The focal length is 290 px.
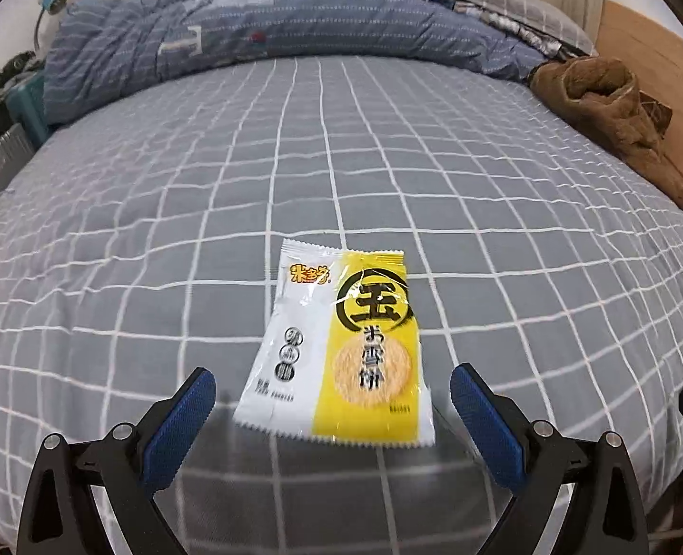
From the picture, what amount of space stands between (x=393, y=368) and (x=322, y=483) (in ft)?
0.21

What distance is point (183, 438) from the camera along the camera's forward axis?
76mm

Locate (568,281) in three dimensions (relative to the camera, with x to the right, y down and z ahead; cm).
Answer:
(17.4, 0.1, 17.4)

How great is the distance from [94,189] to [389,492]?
403mm

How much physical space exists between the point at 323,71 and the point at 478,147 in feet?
1.26

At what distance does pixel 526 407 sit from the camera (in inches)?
4.81

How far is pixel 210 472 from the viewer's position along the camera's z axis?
0.339 ft

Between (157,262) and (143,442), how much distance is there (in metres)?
0.15

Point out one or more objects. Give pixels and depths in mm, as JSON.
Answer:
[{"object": "snack wrapper", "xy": [339, 350], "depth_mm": 144}, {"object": "checked sheet", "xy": [524, 273], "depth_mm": 177}]

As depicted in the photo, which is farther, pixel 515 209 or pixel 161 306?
pixel 515 209

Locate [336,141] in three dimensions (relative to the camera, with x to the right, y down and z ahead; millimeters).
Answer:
(-4, -139, 275)

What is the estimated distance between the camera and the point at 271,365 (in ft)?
0.45

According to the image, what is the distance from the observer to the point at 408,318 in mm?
149

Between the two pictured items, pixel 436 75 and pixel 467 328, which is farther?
pixel 436 75

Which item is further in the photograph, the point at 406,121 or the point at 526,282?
the point at 406,121

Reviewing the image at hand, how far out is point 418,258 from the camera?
0.598 feet

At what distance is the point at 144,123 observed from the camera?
0.37m

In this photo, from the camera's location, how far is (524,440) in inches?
2.36
